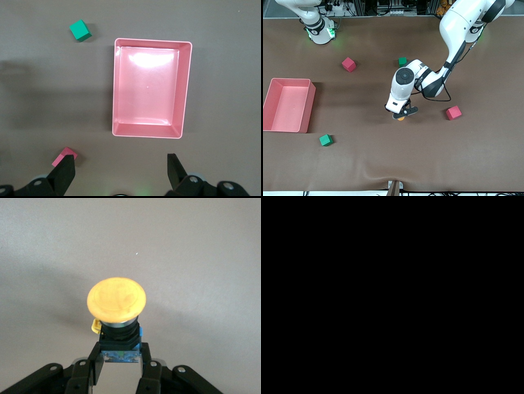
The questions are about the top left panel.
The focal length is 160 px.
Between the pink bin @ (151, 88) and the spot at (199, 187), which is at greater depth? the pink bin @ (151, 88)
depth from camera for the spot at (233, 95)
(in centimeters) about 61.4 cm
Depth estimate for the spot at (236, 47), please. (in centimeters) about 57.9 cm
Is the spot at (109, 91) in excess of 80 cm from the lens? no
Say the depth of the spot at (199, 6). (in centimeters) about 55.2 cm
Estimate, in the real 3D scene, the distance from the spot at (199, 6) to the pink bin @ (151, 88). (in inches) about 13.1 in
